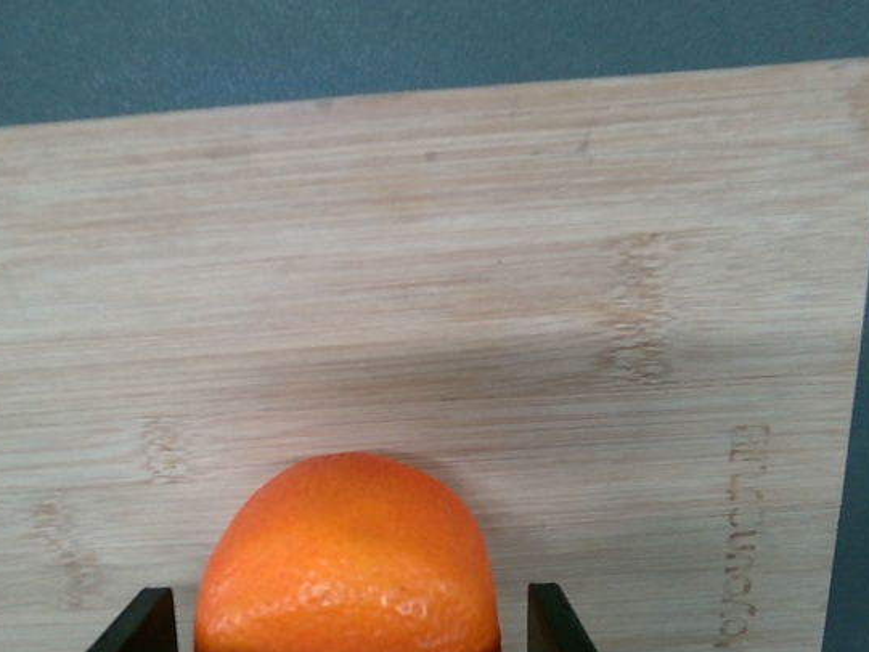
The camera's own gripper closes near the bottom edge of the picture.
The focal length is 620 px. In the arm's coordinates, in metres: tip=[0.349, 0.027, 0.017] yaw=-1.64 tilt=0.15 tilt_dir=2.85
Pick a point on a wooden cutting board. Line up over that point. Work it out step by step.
Wooden cutting board: at (575, 297)
Going straight down, the gripper lands at: (354, 627)
Offset right in the image ≈ 0.056 m
Offset up in the image ≈ 0.085 m
Image right, in the arm's axes = (cos(yaw), sin(yaw)) = (cos(-1.64), sin(-1.64)) = (-0.069, -0.998)
Image up, in the arm's axes = (-sin(yaw), cos(yaw)) = (0.998, -0.069)
Move = offset right × image right + offset up × image up = 0.056 × (-0.069, -0.998) + 0.085 × (0.998, -0.069) = (0.081, -0.062) m
New position = tip + move = (0.349, 0.027) + (0.081, -0.062) = (0.430, -0.035) m
Length of the move = √(0.081² + (-0.062)²) = 0.102 m
Already lined up (within 0.02 m)? 0.102 ≥ 0.02, so no
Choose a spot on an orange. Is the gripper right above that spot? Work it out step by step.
Orange: at (347, 622)
Going straight down, the gripper lands at: (354, 627)
Offset right in the image ≈ 0.004 m
Offset up in the image ≈ 0.031 m
Image right, in the arm's axes = (cos(yaw), sin(yaw)) = (cos(-1.64), sin(-1.64)) = (-0.069, -0.998)
Image up, in the arm's axes = (-sin(yaw), cos(yaw)) = (0.998, -0.069)
Move = offset right × image right + offset up × image up = 0.004 × (-0.069, -0.998) + 0.031 × (0.998, -0.069) = (0.031, -0.006) m
New position = tip + move = (0.349, 0.027) + (0.031, -0.006) = (0.380, 0.021) m
Length of the move = √(0.031² + (-0.006)²) = 0.032 m
Lined up (within 0.02 m)? 0.032 ≥ 0.02, so no
